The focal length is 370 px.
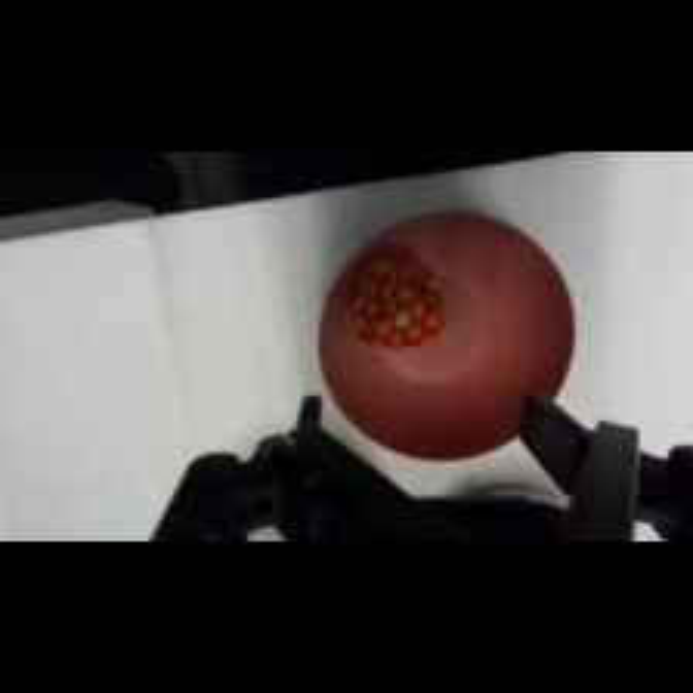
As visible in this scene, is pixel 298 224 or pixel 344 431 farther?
pixel 344 431

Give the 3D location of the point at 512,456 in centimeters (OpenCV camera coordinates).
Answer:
(14.5, 9.3, 33.0)

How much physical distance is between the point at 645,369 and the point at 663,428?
0.056 m

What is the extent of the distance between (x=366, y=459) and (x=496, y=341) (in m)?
0.152

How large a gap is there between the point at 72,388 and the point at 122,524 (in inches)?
5.48

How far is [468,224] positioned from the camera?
0.250m

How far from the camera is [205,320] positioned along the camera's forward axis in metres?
0.320

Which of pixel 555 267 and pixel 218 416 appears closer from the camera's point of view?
pixel 555 267

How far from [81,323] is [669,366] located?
1.644ft

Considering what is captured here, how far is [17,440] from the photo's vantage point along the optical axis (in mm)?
349

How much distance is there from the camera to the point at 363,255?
25.9cm

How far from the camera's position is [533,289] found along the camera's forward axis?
268 millimetres

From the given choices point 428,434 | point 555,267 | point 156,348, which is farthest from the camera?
point 156,348

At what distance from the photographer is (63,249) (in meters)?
0.314

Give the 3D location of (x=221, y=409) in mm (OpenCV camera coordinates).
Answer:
(-114, 53, 336)

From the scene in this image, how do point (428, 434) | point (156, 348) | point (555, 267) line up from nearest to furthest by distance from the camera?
point (555, 267), point (428, 434), point (156, 348)

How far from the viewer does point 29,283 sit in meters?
0.321

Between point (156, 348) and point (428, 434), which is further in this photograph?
point (156, 348)

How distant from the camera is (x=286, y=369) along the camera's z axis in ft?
1.070

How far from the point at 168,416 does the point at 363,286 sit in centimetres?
21.3

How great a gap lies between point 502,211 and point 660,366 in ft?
0.611

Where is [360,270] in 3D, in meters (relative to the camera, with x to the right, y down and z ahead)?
(0.009, -0.059, 0.273)

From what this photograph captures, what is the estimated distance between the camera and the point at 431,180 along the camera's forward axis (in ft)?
0.962
